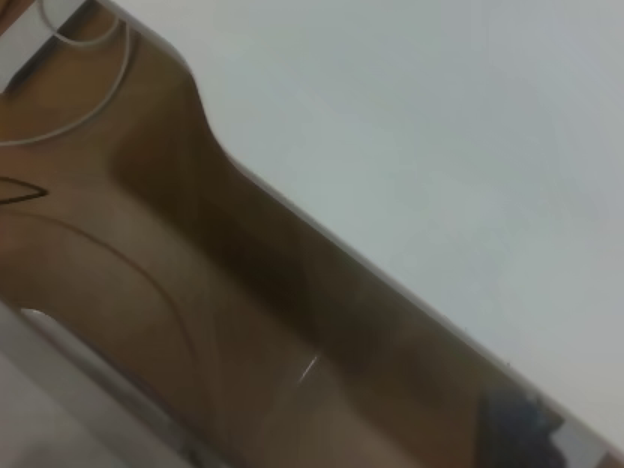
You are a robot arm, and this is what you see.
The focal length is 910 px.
Determine the distance from the surface at (573, 95) to the surface at (323, 206). Roughly is fine.
about 12 centimeters
Determine the distance from the surface at (396, 90) to the surface at (476, 119). Roughly is fine.
about 4 centimeters
Determine the distance from the surface at (543, 309) to the surface at (224, 27). Roughly is fine.
about 19 centimeters
Looking at this photo, what's the depth of the surface at (224, 27)? Roughly is fine.
about 42 centimeters
Estimate depth: the surface at (413, 243). Roughly is fine.
about 39 centimeters
What's the distance from my viewpoint to the surface at (543, 309)? Roughly is fine.
about 38 centimeters
What's the distance from my viewpoint to the surface at (476, 119)? Roughly is fine.
about 40 centimeters
